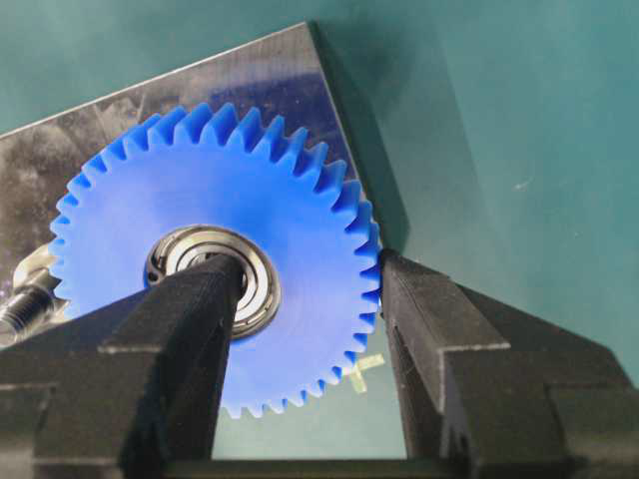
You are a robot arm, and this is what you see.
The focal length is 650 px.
the point at 472,123 distance to camera (centimetres) ... 22.9
the point at 483,411 z-depth (centimetres) ... 8.0
depth reading for the point at 210,272 (centimetres) ... 13.1
range to the point at 362,26 (centimetres) ... 21.9
the point at 70,368 or the point at 423,157 in front ... point at 70,368
